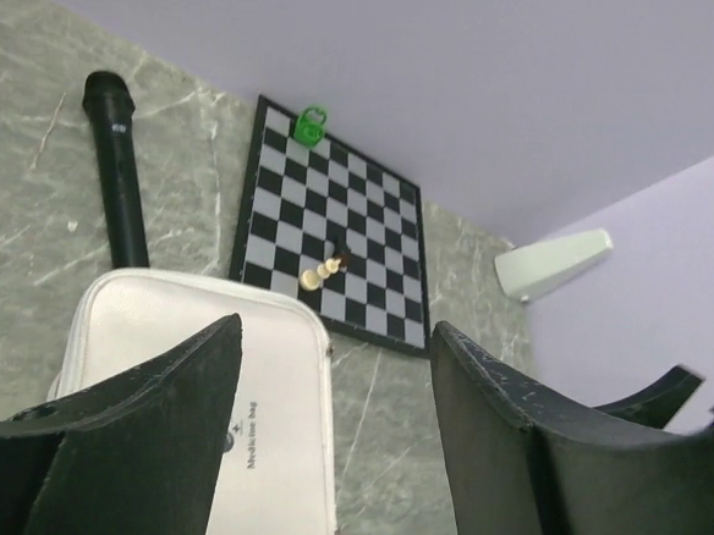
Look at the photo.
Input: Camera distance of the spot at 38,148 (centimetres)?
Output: 46.3 cm.
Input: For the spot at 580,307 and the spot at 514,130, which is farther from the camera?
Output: The spot at 580,307.
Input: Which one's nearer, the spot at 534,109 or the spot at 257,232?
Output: The spot at 257,232.
